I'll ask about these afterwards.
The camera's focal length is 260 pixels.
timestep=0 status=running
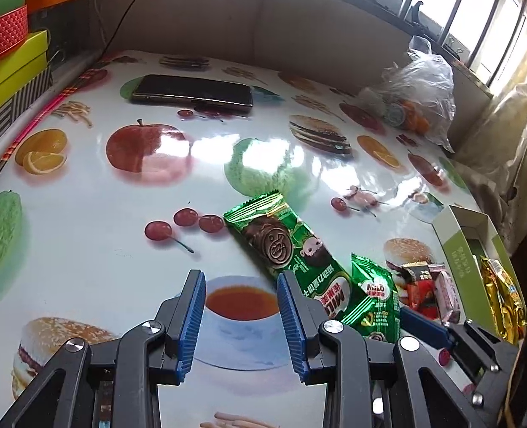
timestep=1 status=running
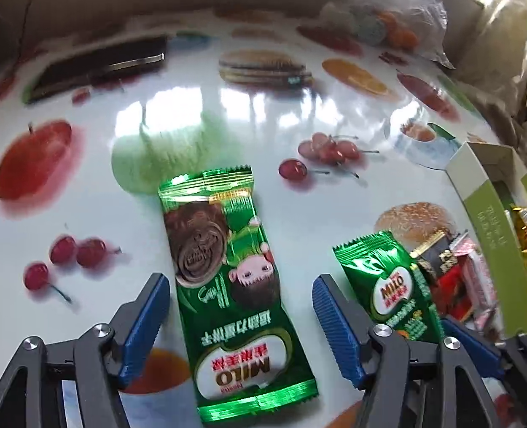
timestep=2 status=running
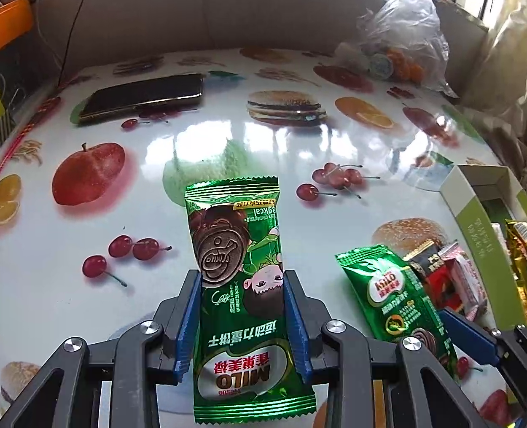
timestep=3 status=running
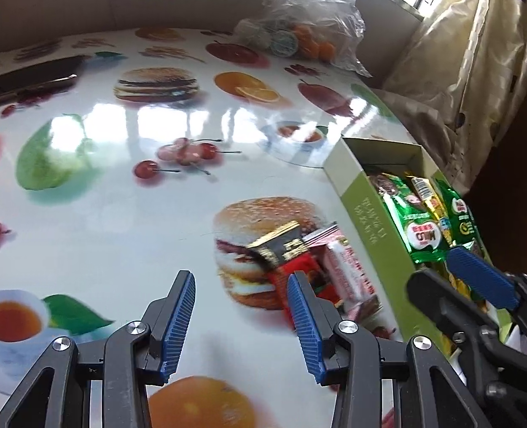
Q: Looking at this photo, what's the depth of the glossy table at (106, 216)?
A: 14.5 cm
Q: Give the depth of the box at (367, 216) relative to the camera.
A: 19.2 cm
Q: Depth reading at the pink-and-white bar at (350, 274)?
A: 15.6 cm
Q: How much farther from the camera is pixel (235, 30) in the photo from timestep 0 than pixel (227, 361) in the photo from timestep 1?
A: 32.1 cm
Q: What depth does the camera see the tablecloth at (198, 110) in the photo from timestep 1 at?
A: 18.1 cm
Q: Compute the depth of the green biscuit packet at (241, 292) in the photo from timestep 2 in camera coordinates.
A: 11.4 cm
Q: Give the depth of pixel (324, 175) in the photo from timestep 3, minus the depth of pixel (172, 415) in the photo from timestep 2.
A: 12.3 cm
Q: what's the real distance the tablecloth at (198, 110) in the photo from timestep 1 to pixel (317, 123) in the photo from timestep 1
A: 9.2 cm
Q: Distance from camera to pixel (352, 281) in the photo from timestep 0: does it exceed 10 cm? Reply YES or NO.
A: YES
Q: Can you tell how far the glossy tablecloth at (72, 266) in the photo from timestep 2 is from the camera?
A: 15.0 cm
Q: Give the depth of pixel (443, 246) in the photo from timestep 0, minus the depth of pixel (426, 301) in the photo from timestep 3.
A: 17.1 cm
